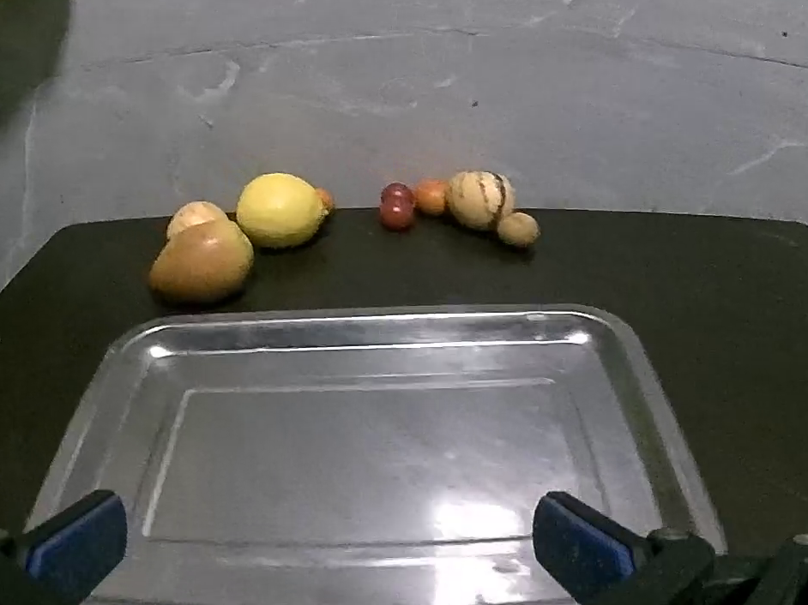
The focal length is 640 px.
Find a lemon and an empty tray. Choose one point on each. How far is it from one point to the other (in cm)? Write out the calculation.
Lemon: at (281, 210), depth ~ 43.0 cm
Empty tray: at (648, 382), depth ~ 29.5 cm
Offset in the image plane ~ 22.5 cm
Depth offset = 43.0 - 29.5 = 13.5 cm
Distance = sqrt(offset in the image plane**2 + depth offset**2) = sqrt(22.5**2 + 13.5**2) = 26.2 cm
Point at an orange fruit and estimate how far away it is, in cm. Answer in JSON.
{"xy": [325, 199], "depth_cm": 48.4}
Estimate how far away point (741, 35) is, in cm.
37.1
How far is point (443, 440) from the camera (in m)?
0.297
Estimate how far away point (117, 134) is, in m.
0.495
